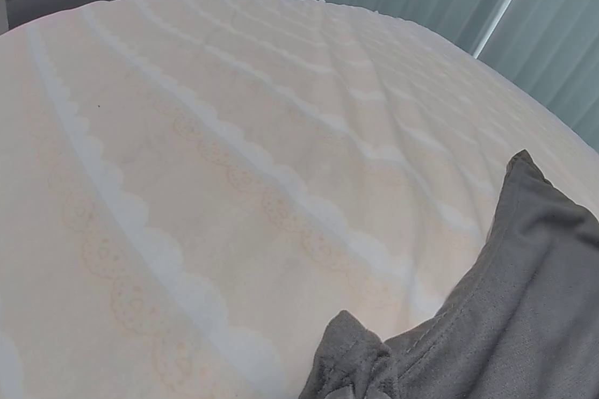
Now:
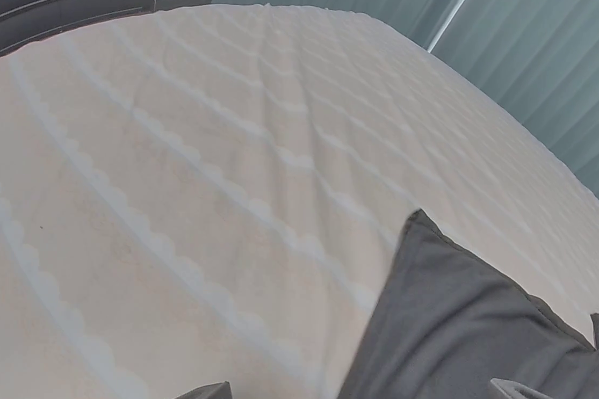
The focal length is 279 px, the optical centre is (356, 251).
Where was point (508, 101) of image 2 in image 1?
[554, 108]
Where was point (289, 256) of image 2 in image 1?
[368, 160]
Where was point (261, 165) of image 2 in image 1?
[333, 93]
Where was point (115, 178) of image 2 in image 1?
[184, 82]
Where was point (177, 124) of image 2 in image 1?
[248, 58]
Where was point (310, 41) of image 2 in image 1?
[365, 29]
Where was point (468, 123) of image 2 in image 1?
[521, 112]
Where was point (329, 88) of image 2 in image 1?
[389, 59]
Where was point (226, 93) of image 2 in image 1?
[294, 47]
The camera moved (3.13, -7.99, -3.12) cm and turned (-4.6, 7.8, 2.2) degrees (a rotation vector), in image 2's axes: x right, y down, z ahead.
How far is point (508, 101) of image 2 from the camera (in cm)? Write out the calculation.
In image 1: (554, 108)
Lens distortion: too large to triangulate
Estimated depth ≈ 125.1 cm
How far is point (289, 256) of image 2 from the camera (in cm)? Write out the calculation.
In image 1: (368, 160)
Lens distortion: small
Corrected for the turn = (368, 160) rotated by (4.6, -7.8, -2.2) degrees = (326, 134)
Parallax in y = 134 - 256 = -122 px
Pixels from centre = 134 - 251 = -117 px
Depth = (focal length · move down - pixels from centre · move ahead) / parallax = (279 · (-7.99) - (-117) · (-3.12)) / (-122) = (-2229.21 - 365.04) / (-122) = -2594.25 / (-122) = 21.3 cm
